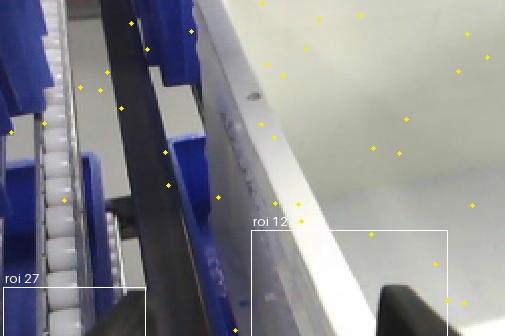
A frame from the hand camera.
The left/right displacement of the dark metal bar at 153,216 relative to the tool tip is three inches left.
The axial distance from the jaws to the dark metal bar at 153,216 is fourteen inches.
